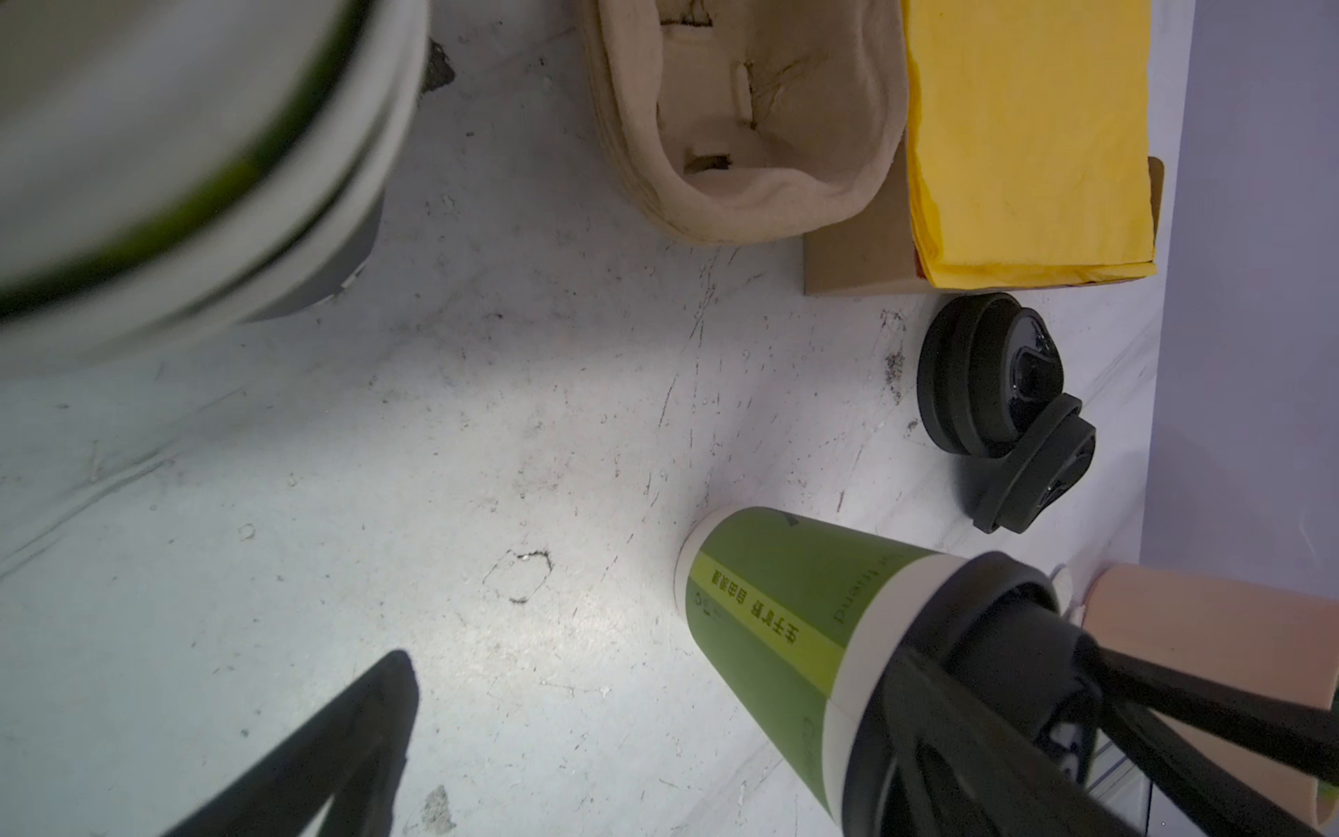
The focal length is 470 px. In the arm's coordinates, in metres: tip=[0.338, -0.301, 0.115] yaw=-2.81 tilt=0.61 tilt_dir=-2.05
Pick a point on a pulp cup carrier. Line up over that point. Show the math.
Pulp cup carrier: at (747, 123)
Going straight down, the gripper lands at: (537, 540)
Gap right in the image ≈ 0.077 m
Gap up in the image ≈ 0.149 m
Image right, in the arm's axes = (cos(yaw), sin(yaw)) = (cos(-2.81), sin(-2.81)) = (-0.946, -0.326)
Image up, in the arm's axes = (-sin(yaw), cos(yaw)) = (0.326, -0.946)
Move = gap right × image right + gap up × image up = 0.077 × (-0.946, -0.326) + 0.149 × (0.326, -0.946) = (-0.024, -0.166) m
New position = tip + move = (0.338, -0.301) + (-0.024, -0.166) = (0.314, -0.467) m
Distance to move = √((-0.024)² + (-0.166)²) = 0.168 m
Lined up before moving (within 0.02 m)? 0.168 ≥ 0.02, so no
